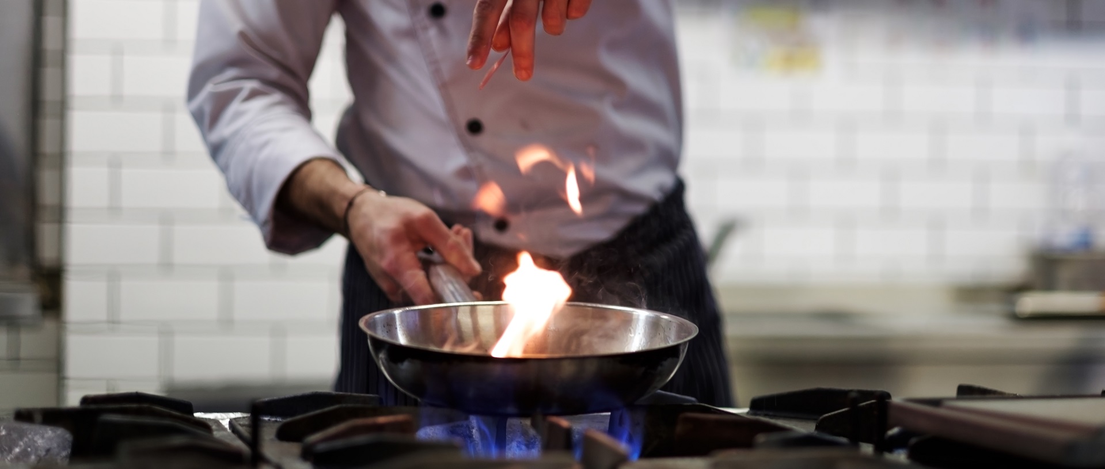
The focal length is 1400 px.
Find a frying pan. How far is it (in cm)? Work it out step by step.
Location: (546, 366)
Opposite edges: (370, 347), (682, 360)
Size in pixels = sqrt((682 - 370)^2 + (360 - 347)^2) = 312 px
Actual size ≈ 26.0 cm
Depth = focal length * actual size / size in pixels = 1400 * 26.0 / 312 = 116.7 cm
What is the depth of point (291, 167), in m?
1.520
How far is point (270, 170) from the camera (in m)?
1.538
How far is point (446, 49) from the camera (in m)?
1.679
